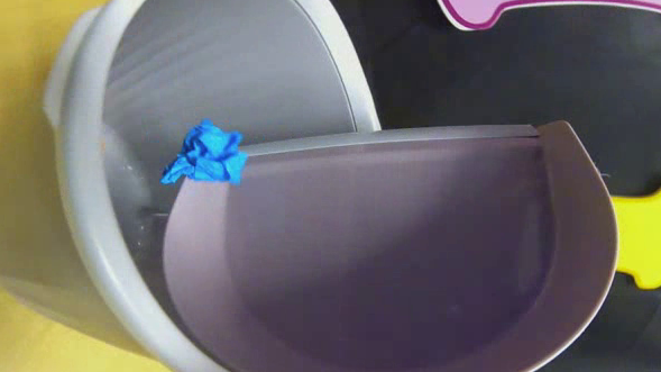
When you look at this picture and think about how far things are from the camera, which would you say is nearer, the spot at (393, 39) or the spot at (201, 321)? spot at (201, 321)
When you look at this picture and think about how far things are from the camera, which would you say is nearer, the spot at (557, 117) or the spot at (611, 16)? spot at (611, 16)
When you look at this picture and think about how far things are from the camera, which would you say is nearer, the spot at (379, 76) or the spot at (190, 297)? spot at (190, 297)
Where along the depth axis is the spot at (341, 345), counting from the camera, in m? 0.143
So how far is the spot at (557, 117) from the spot at (190, 297), in m? 0.340
